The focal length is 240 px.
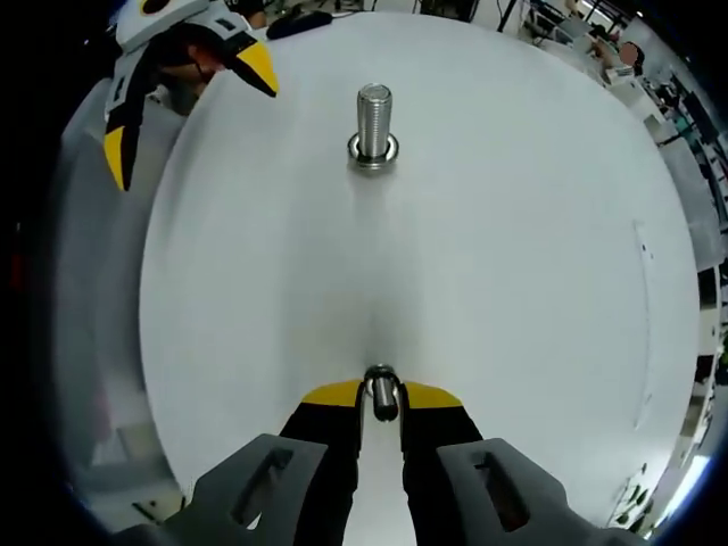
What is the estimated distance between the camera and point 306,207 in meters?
0.16

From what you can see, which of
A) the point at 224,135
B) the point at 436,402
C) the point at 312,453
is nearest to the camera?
the point at 312,453

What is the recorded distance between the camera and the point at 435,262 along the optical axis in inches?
5.99

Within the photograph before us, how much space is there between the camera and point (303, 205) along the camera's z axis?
0.16 meters

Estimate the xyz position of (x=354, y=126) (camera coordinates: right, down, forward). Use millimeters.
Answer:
(-15, -125, 171)

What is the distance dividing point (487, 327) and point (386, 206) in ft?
0.35

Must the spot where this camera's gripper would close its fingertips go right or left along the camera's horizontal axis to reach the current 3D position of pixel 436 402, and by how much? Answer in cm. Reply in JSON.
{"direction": "right", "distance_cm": 2.1}

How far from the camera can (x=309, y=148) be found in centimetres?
16.7

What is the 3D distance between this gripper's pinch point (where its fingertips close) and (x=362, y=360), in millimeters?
22

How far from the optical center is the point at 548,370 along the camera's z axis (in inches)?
5.48

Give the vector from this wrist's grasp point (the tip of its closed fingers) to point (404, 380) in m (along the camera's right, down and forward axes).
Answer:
(0.016, 0.001, 0.013)

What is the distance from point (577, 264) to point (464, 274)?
0.12m

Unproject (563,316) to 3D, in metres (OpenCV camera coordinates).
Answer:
(0.153, 0.031, 0.146)

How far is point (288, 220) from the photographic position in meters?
0.16

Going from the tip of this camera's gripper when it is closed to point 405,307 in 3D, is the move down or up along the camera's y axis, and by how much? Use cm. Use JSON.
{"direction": "up", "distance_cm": 4.4}

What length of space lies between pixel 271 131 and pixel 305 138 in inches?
1.47

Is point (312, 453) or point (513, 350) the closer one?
point (312, 453)

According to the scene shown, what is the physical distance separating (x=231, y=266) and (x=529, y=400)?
0.24 meters

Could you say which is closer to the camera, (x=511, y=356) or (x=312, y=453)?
(x=312, y=453)

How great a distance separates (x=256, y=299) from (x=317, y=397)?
0.293ft

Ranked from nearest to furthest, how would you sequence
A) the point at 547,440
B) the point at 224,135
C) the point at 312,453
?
the point at 312,453, the point at 547,440, the point at 224,135

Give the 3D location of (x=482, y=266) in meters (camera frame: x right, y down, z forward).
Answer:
(0.075, -0.008, 0.152)

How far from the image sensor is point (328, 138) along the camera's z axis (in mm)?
168

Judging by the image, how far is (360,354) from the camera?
142 mm

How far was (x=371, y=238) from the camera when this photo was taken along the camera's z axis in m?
0.15

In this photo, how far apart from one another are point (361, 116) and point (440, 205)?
0.266 ft

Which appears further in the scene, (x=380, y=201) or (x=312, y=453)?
(x=380, y=201)
